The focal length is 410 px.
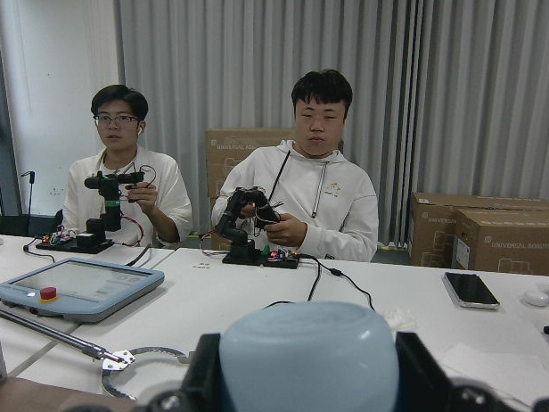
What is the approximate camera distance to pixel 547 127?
9.704 ft

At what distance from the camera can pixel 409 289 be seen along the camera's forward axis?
37.27 inches

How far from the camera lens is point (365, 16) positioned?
3037mm

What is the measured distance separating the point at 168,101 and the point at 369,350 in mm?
3534

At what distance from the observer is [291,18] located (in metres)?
3.118

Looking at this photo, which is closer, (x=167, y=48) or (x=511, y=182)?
(x=511, y=182)

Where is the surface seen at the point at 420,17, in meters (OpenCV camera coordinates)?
(1.037, -1.342, 2.933)

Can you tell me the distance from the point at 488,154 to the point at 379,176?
79.6cm

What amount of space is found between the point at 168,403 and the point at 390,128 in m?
3.233

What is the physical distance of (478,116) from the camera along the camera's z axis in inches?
118.54

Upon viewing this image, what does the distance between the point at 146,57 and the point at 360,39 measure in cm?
170.9

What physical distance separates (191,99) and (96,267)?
2604 mm

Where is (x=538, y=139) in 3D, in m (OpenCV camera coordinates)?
(1.918, -0.482, 2.985)

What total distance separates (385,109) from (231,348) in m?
3.219

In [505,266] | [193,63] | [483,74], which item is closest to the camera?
[505,266]

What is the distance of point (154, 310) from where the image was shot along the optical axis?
845 millimetres

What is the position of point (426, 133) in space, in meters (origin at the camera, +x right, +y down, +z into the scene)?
(1.146, -0.548, 3.118)

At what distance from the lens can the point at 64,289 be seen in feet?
2.854

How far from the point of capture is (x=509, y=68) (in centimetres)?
292.8

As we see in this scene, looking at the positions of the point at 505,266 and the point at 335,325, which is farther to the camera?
the point at 505,266

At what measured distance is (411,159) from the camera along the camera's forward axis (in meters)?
3.175

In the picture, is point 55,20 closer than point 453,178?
No

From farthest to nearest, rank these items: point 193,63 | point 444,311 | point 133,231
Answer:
point 193,63 > point 133,231 > point 444,311
